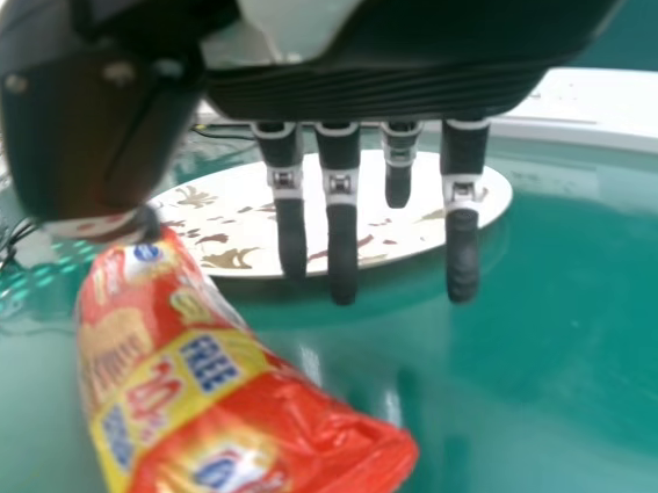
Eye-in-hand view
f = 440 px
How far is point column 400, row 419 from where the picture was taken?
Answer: 0.138 m
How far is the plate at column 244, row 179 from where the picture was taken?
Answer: 0.421 m
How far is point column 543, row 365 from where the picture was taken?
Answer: 0.150 m
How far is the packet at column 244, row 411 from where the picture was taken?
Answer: 0.082 m
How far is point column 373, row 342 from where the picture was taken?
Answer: 0.179 m
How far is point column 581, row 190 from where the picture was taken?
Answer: 0.323 m
